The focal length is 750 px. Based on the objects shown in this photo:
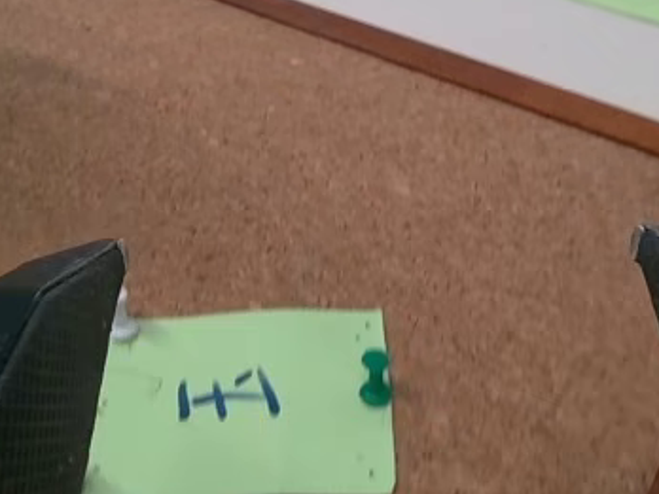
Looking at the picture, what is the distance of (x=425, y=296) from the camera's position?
20.6 cm

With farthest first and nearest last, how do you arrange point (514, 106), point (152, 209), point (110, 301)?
point (514, 106) > point (152, 209) > point (110, 301)

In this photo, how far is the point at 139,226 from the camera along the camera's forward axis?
8.85 inches

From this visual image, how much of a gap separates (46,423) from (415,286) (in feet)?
0.47

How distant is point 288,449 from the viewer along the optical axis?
6.81 inches

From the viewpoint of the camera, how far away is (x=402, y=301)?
20.5 centimetres

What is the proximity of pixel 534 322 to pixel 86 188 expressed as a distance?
0.14m

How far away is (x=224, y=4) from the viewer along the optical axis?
13.02 inches

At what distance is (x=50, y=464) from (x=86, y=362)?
1.4 centimetres

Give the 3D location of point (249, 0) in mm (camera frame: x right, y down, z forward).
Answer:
(-37, -113, 331)

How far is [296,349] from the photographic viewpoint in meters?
0.19

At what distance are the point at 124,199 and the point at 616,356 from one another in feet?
0.49

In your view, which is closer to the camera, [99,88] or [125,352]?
[125,352]

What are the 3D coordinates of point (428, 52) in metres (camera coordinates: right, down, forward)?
(0.040, -0.079, 0.296)

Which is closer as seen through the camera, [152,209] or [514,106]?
[152,209]

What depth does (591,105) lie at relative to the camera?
0.27 metres

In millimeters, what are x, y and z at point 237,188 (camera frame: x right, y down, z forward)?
(-30, -19, 238)

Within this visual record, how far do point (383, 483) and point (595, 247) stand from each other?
0.10m

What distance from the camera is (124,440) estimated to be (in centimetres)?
17.4

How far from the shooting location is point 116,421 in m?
0.18

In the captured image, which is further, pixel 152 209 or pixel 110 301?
pixel 152 209

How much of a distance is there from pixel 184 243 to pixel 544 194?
114 mm

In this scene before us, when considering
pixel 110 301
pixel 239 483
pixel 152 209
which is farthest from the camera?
pixel 152 209
